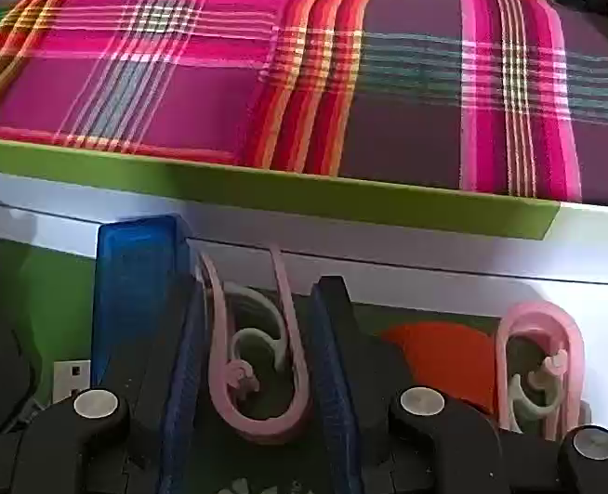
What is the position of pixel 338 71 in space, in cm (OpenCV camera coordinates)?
(1.3, -6.0, 19.0)

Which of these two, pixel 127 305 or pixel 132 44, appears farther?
pixel 132 44

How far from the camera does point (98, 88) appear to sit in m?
0.19

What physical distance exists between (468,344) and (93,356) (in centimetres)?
8.4

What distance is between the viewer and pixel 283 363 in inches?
5.47

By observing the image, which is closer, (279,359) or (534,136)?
(279,359)

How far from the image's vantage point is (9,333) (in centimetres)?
13.4

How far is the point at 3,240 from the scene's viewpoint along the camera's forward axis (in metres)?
0.16

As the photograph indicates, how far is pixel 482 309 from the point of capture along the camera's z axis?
143 millimetres

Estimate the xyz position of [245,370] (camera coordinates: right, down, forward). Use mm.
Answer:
(-13, 29, 134)

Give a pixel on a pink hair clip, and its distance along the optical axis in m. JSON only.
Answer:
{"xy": [255, 363], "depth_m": 0.140}

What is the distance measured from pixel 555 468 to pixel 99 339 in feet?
0.33

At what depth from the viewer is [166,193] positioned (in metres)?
0.14

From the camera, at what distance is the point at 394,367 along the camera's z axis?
9.2cm

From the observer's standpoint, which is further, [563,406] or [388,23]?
[388,23]

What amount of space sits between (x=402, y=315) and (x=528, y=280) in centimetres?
3.5

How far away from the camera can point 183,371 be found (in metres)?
0.09

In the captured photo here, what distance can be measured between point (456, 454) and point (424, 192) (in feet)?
0.21
